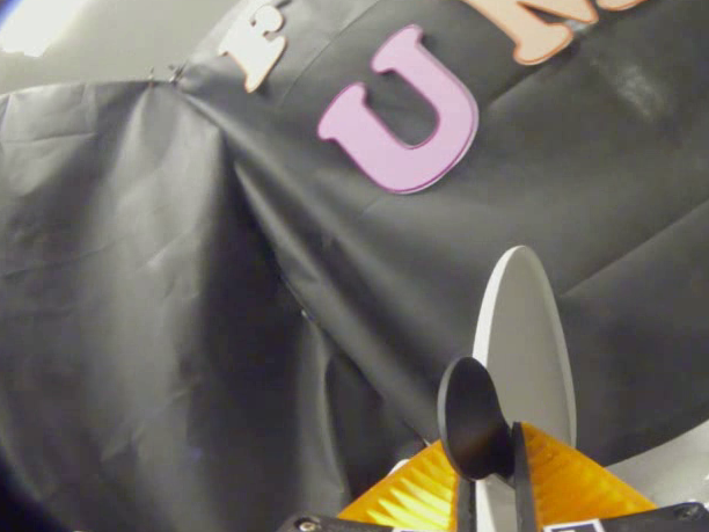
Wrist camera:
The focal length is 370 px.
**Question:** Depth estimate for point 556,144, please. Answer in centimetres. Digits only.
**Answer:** 50.6

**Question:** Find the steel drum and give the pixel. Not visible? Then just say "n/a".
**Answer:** n/a

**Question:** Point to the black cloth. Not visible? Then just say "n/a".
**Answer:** 672,217

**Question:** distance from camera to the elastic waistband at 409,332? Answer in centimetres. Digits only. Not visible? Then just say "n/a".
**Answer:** n/a

